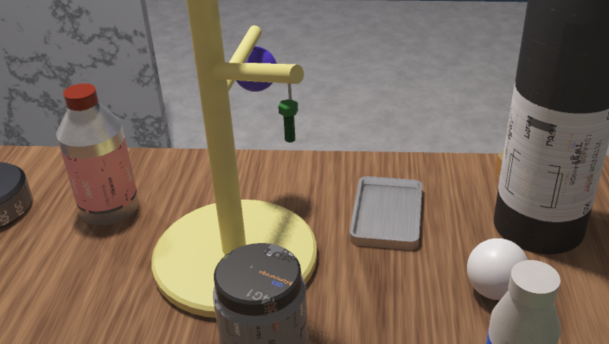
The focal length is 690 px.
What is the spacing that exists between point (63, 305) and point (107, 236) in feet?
0.313

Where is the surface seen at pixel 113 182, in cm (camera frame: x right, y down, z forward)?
(-19.0, 1.1, 68.9)

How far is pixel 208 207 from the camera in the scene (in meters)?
0.707

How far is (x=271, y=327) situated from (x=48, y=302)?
0.255m

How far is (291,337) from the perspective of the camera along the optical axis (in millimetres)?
496

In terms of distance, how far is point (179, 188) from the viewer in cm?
75.9

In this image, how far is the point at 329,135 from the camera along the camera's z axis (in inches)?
89.70

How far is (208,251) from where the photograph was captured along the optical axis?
2.142 feet

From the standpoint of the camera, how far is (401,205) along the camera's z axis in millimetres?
716

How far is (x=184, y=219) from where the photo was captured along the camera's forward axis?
0.693 m

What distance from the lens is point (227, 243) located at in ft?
2.090

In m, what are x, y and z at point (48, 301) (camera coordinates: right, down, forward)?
(-0.233, 0.117, 0.627)

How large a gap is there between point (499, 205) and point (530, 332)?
0.802 feet

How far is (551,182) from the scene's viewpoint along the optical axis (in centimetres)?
60.4

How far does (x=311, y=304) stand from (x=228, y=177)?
13.5 centimetres

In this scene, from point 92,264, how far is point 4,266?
8.5 centimetres

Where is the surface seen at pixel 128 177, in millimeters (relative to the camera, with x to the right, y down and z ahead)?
(-180, 6, 706)
